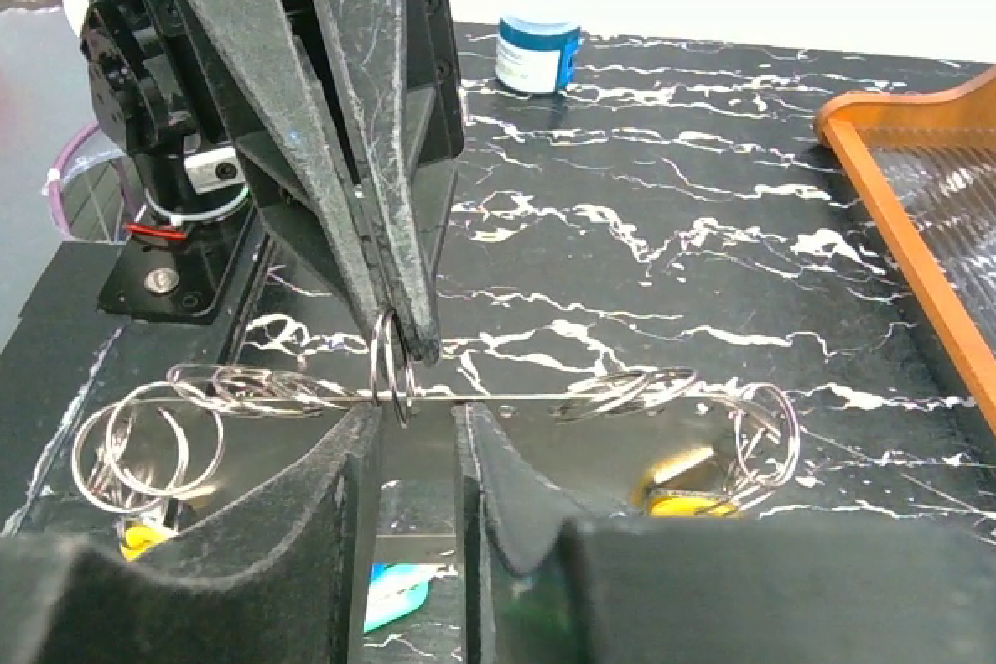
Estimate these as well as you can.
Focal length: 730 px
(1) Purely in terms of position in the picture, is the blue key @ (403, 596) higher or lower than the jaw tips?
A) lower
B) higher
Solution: A) lower
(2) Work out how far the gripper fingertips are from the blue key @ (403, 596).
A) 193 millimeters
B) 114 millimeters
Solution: A) 193 millimeters
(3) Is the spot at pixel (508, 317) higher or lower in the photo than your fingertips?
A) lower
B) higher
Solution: B) higher
